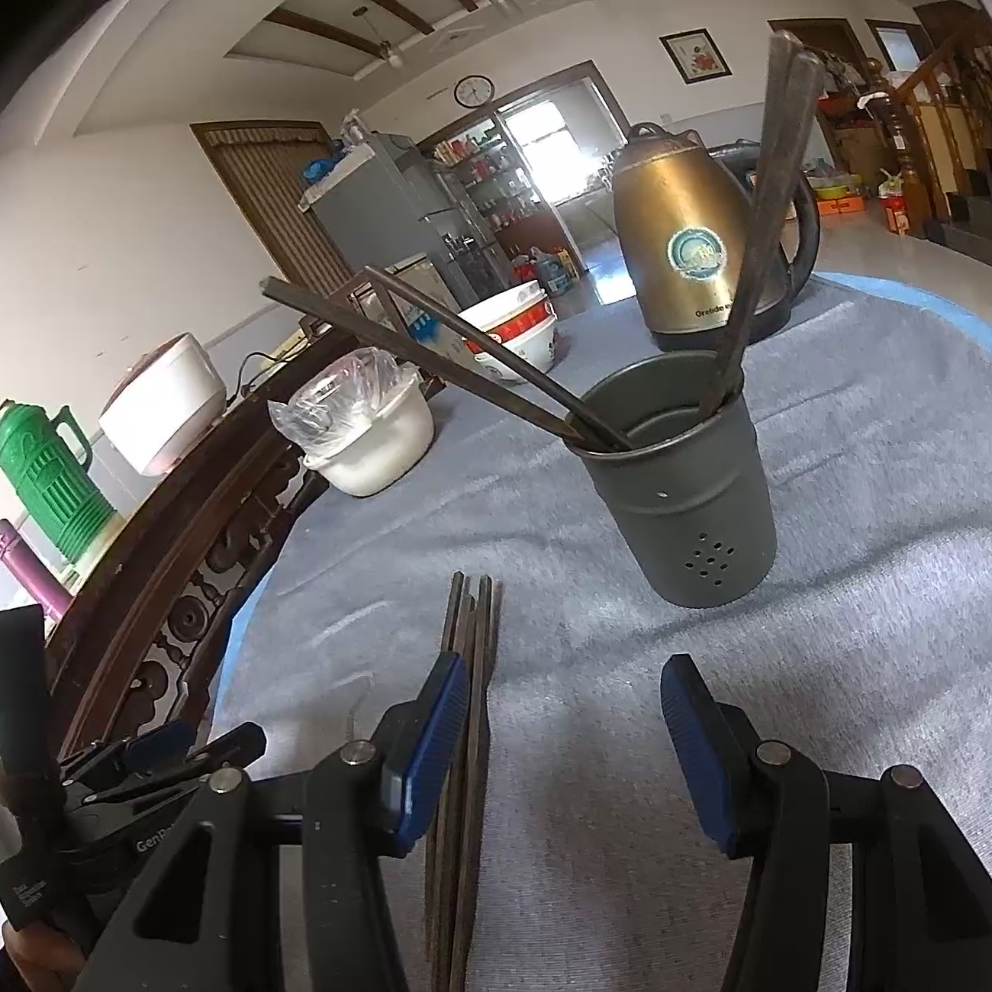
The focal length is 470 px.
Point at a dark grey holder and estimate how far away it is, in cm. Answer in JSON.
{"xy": [690, 507], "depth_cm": 18.0}
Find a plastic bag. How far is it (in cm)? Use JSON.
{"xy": [343, 400], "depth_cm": 47.2}
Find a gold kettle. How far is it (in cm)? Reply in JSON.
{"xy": [681, 201], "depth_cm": 32.2}
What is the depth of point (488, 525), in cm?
36.9
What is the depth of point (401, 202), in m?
2.164
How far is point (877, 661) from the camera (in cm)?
15.9
